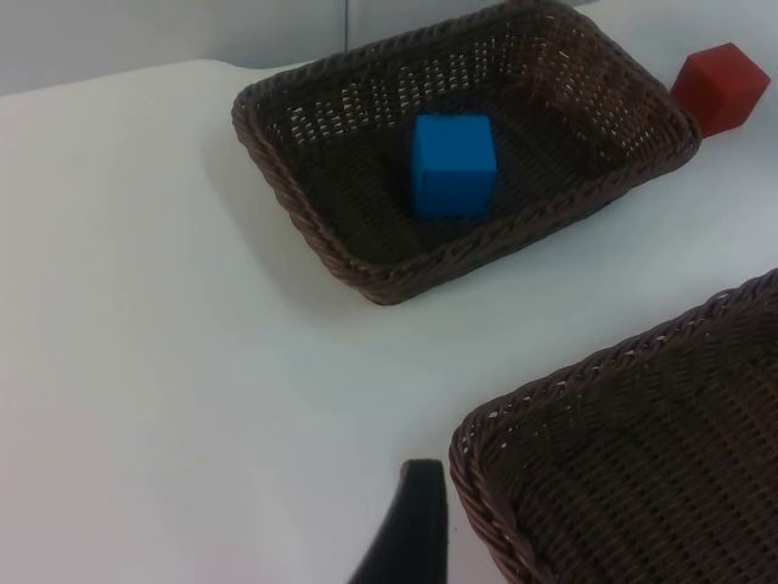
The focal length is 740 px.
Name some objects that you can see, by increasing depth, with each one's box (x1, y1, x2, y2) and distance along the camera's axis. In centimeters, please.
- brown wicker basket: [450, 270, 778, 584], 44.8 cm
- blue cube: [412, 116, 497, 217], 48.8 cm
- red cube: [671, 44, 771, 137], 58.9 cm
- brown wicker basket: [232, 0, 700, 304], 59.1 cm

